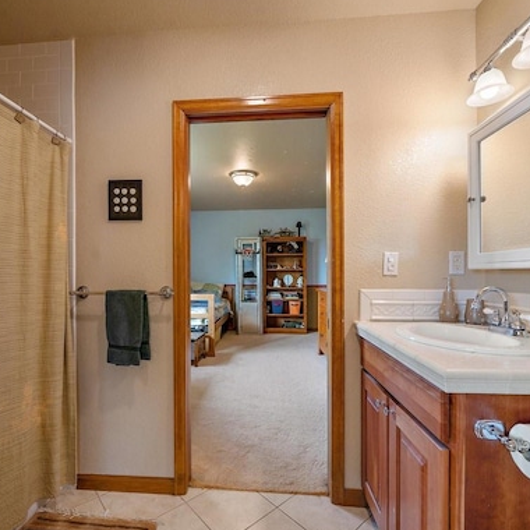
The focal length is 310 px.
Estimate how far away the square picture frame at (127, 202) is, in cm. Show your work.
Opposite edges: (125, 179), (125, 221)
True size ≈ 21.4 cm
Apparent size = 221 − 179 = 42 px
Depth = focal length × true size ÷ apparent size = 310 × 21.4 ÷ 42 = 158.0 cm
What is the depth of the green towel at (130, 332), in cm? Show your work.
Opposite edges: (125, 289), (129, 366)
True size ≈ 38.0 cm
Apparent size = √((129 − 125)² + (366 − 289)²) = 77 px
Depth = focal length × true size ÷ apparent size = 310 × 38.0 ÷ 77 = 153.0 cm
